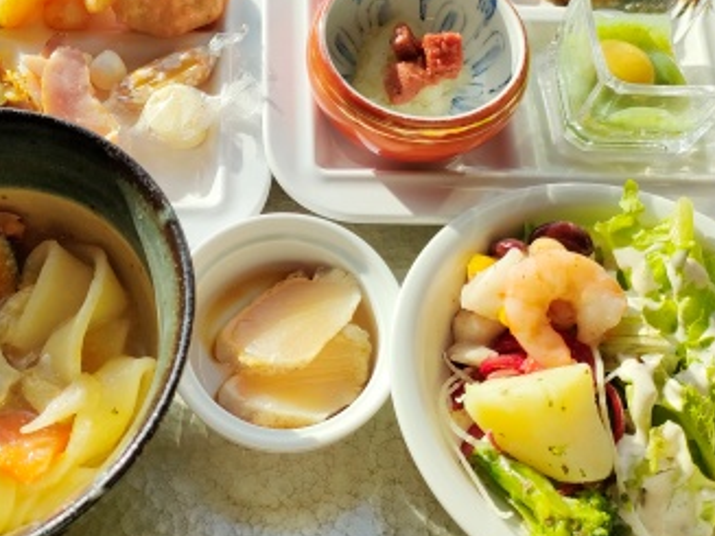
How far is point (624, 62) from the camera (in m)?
0.41
